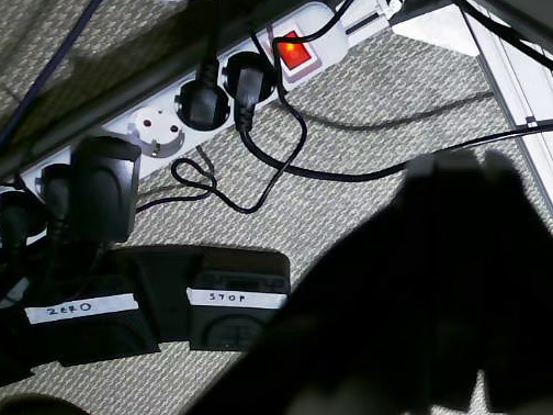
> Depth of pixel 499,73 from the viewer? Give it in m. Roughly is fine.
Around 0.47 m
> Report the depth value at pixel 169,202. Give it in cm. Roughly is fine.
Around 58 cm
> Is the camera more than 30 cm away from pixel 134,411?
Yes
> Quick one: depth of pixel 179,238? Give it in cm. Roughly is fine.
Around 60 cm
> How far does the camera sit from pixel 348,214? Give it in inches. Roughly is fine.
Around 23 in
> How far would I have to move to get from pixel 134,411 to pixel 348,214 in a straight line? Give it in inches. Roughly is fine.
Around 12 in
